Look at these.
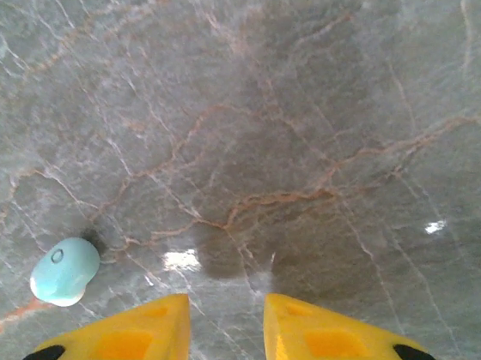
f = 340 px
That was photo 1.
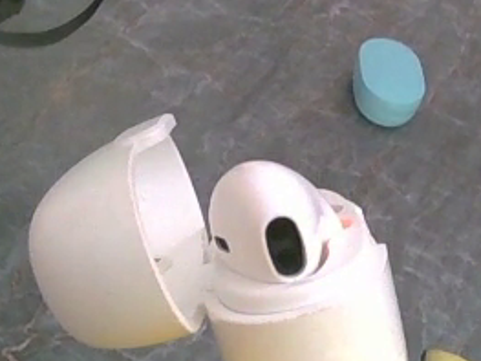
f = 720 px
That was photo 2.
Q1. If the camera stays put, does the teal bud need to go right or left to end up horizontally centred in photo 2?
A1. Left

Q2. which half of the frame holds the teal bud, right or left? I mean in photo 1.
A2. Left

